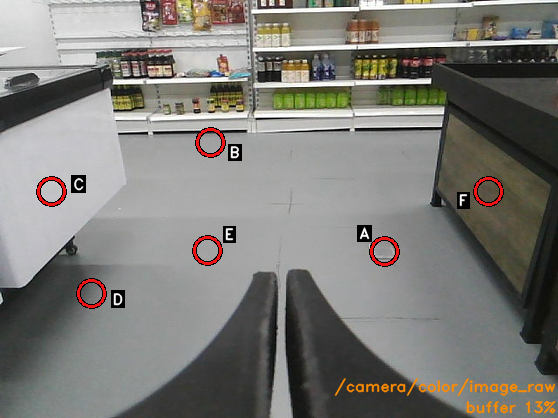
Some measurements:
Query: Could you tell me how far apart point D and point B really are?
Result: The distance is about 2.14 m.
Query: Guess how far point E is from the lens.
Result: I'd estimate 2.02 m.
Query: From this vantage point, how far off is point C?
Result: Point C sits about 1.37 m away.
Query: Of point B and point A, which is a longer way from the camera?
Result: That's point B.
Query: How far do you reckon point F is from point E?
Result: Just about 1.22 m.
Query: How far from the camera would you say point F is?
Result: Looks like 1.68 m.
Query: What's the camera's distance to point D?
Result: About 1.73 m.
